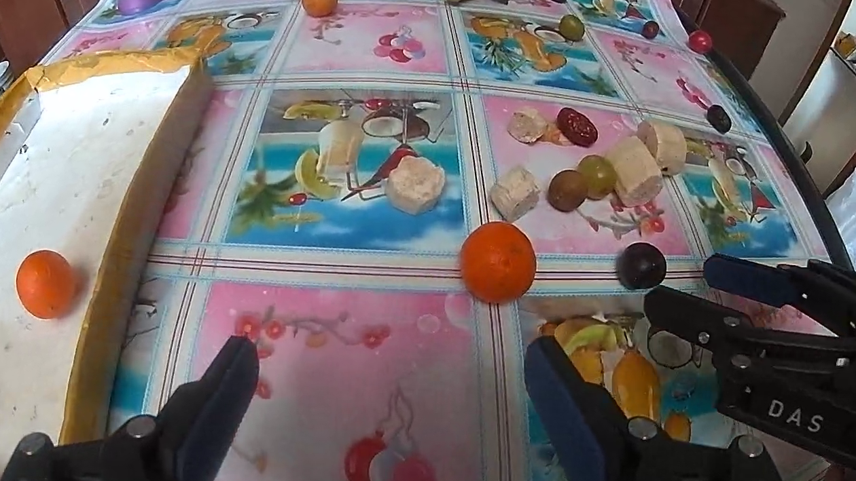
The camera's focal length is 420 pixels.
Estimate depth: the orange located at (498, 262). Reply in plain English.
Answer: 16.8 cm or so.
Looking at the orange located at (498, 262), how wide is it? Reply in plain English.
Answer: roughly 3.4 cm
